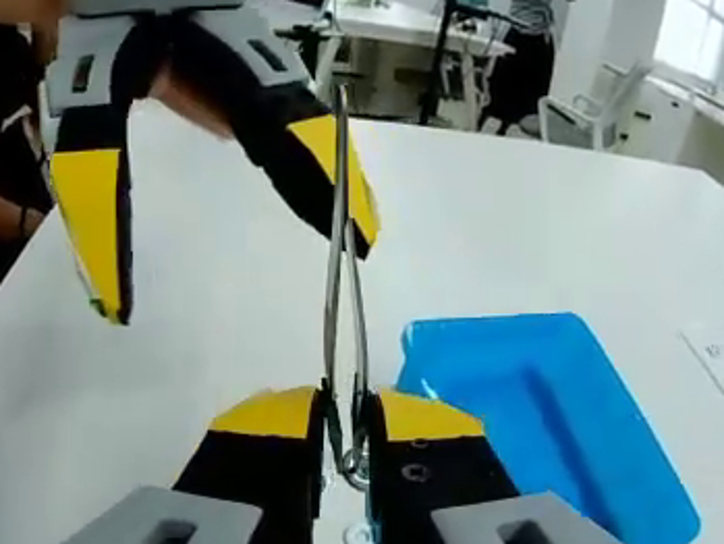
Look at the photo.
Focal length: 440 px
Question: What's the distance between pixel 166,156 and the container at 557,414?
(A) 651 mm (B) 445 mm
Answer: B

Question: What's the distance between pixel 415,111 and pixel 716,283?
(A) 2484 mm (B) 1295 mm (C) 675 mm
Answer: A

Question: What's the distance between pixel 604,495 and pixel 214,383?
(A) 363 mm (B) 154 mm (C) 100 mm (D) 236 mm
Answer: D

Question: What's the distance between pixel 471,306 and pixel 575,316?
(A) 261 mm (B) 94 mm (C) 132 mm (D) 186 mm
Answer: B

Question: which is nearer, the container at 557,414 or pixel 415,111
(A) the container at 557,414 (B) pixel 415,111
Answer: A

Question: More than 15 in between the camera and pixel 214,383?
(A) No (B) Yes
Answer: A

